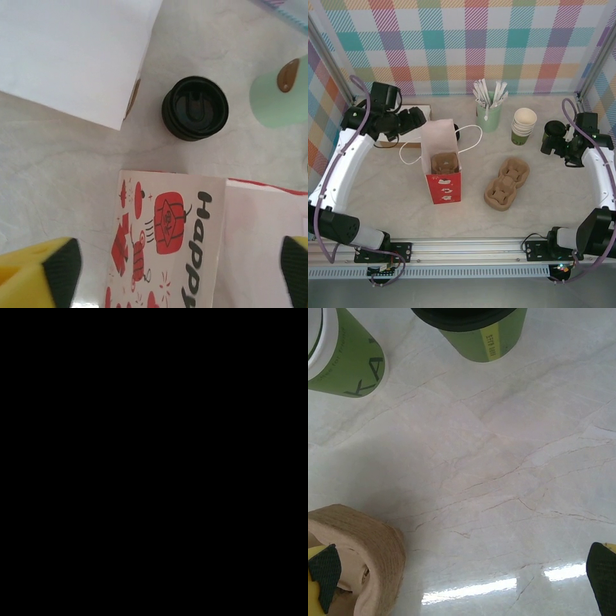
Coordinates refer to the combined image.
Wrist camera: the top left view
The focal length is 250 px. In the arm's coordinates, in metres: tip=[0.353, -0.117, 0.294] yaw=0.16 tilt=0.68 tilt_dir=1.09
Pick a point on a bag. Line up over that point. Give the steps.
Bag: at (169, 231)
Going straight down, the gripper lands at: (90, 195)
Gap right in the picture: about 0.030 m
Gap up in the picture: about -0.011 m
Picture right, in the arm's axes = (cos(yaw), sin(yaw)) = (cos(0.16), sin(0.16)) = (0.987, 0.159)
Picture up, in the arm's axes = (-sin(yaw), cos(yaw)) = (-0.159, 0.987)
Move = gap right * picture right + gap up * picture up = 0.030 * (0.987, 0.159) + (-0.011) * (-0.159, 0.987) = (0.031, -0.006) m
New position = tip + move = (0.353, -0.117) + (0.031, -0.006) = (0.384, -0.123) m
Distance to move = sqrt(0.031^2 + (-0.006)^2) = 0.032 m
Already lined up (within 0.02 m)? 0.032 >= 0.02, so no
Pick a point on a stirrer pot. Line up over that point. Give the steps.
Stirrer pot: at (291, 90)
Going straight down, the gripper lands at: (90, 195)
Gap right in the picture: about 0.276 m
Gap up in the picture: about 0.153 m
Picture right, in the arm's axes = (cos(yaw), sin(yaw)) = (cos(0.16), sin(0.16)) = (0.987, 0.159)
Picture up, in the arm's axes = (-sin(yaw), cos(yaw)) = (-0.159, 0.987)
Move = gap right * picture right + gap up * picture up = 0.276 * (0.987, 0.159) + 0.153 * (-0.159, 0.987) = (0.248, 0.195) m
New position = tip + move = (0.353, -0.117) + (0.248, 0.195) = (0.601, 0.078) m
Distance to move = sqrt(0.248^2 + 0.195^2) = 0.315 m
Already lined up (within 0.02 m)? 0.315 >= 0.02, so no
